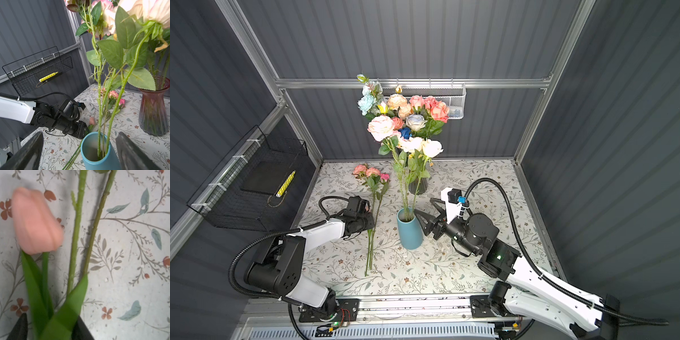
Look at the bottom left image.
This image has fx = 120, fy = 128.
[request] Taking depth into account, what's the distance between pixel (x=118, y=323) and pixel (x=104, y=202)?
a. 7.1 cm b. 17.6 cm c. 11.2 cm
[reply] c.
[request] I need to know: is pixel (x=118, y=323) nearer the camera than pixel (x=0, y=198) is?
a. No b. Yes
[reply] a.
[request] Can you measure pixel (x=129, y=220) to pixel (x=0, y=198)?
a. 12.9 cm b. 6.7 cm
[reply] a.
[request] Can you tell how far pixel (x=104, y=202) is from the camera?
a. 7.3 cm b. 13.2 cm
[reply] b.
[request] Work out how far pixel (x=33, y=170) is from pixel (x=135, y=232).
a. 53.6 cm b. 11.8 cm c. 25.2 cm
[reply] b.
